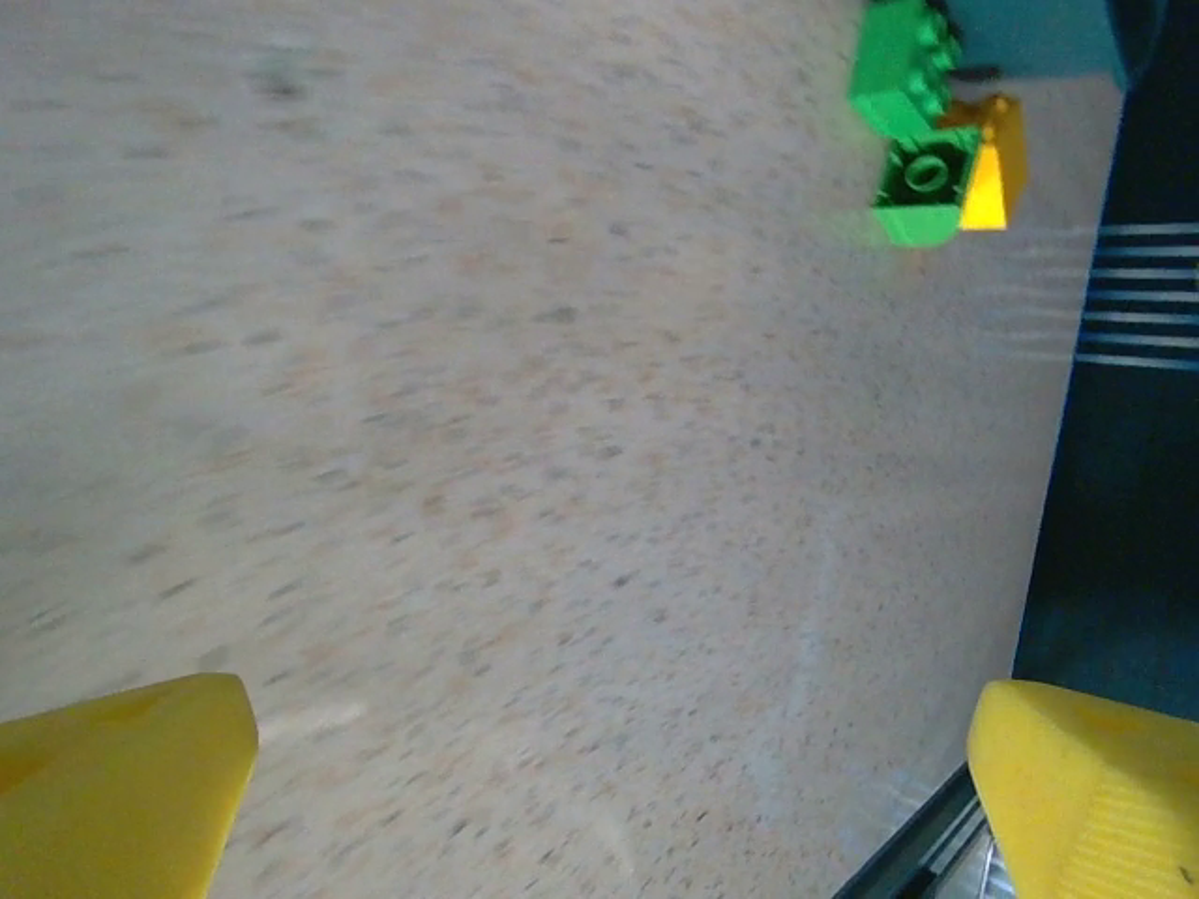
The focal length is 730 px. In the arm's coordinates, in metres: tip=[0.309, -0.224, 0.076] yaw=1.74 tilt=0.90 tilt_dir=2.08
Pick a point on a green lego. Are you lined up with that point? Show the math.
Green lego: at (909, 51)
Where the gripper would land if lowered straight down: (345, 586)
Error right in the image: about 0.191 m
Error up in the image: about 0.130 m
Image right, in the arm's axes = (cos(yaw), sin(yaw)) = (cos(1.74), sin(1.74)) = (-0.168, 0.986)
Image up, in the arm's axes = (-sin(yaw), cos(yaw)) = (-0.986, -0.168)
Move = error right * image right + error up * image up = 0.191 * (-0.168, 0.986) + 0.130 * (-0.986, -0.168) = (-0.160, 0.166) m
Goal = tip + move = (0.309, -0.224) + (-0.160, 0.166) = (0.149, -0.058) m
Length of the move = sqrt((-0.160)^2 + 0.166^2) = 0.231 m
Lined up (within 0.02 m)? 0.231 >= 0.02, so no
